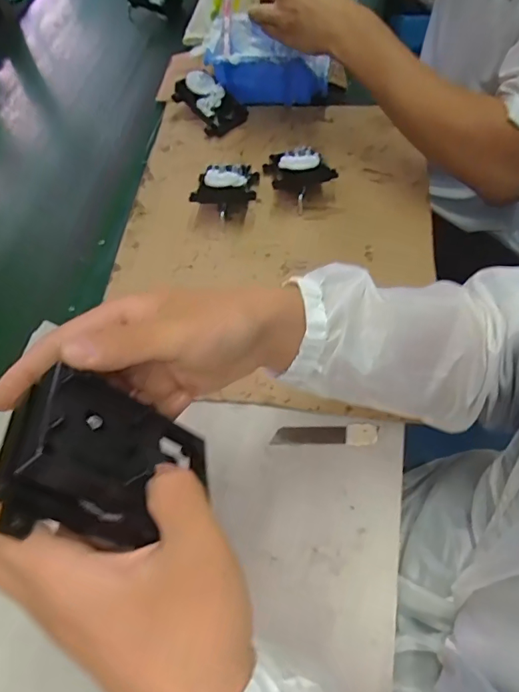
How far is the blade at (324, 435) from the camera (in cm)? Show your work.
Endpoints: (274, 435), (378, 435)
Physical size ≈ 9.8 cm
Size in the image = 378 - 274 = 104 px
Focal length ≈ 460 px
Depth = focal length * physical size / size in the image = 460 * 9.8 / 104 = 43.3 cm
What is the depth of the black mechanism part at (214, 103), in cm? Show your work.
Endpoints: (184, 78), (234, 129)
Physical size ≈ 10.8 cm
Size in the image = sqrt((234 - 184)^2 + (129 - 78)^2) = 71 px
Depth = focal length * physical size / size in the image = 460 * 10.8 / 71 = 70.0 cm
